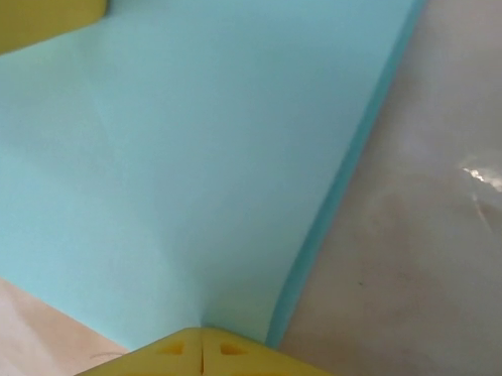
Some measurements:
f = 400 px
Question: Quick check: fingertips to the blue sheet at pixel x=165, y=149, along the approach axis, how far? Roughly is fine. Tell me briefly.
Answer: Looks like 14 millimetres.

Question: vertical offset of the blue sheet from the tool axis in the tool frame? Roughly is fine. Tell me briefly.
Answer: Estimate: 44 millimetres up.

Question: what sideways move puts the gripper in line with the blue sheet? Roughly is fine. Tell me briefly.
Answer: Something like 9 millimetres left.

